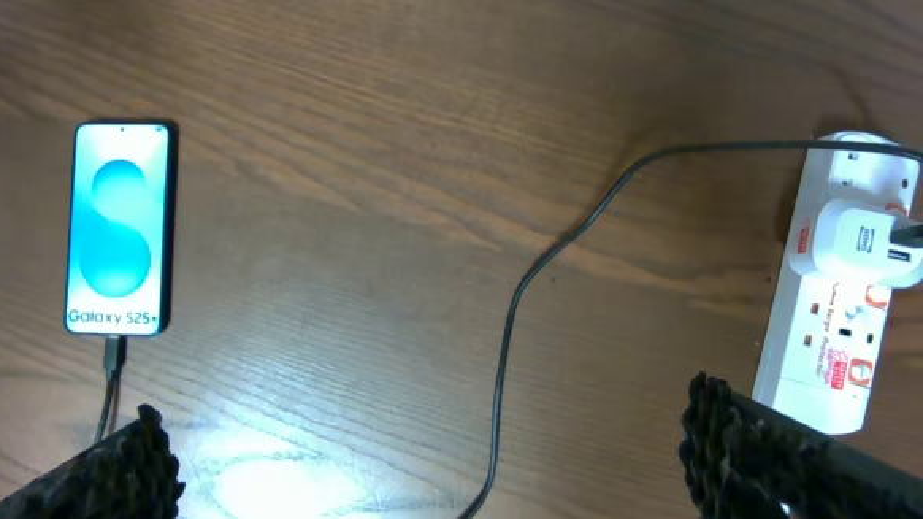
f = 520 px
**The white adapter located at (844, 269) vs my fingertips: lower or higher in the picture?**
In the picture, the white adapter located at (844, 269) appears higher than the fingertips.

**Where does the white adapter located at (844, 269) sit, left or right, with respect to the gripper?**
Right, that's it.

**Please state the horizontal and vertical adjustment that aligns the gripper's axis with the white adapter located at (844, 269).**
You'd move 10.5 inches right and 2.6 inches down.

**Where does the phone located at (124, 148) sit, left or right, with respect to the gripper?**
Left, that's it.

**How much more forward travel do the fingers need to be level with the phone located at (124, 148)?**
12.0 inches in the pointing direction.

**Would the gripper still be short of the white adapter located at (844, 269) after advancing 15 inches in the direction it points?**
No

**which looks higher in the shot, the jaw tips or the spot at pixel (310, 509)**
The jaw tips are higher in the shot.

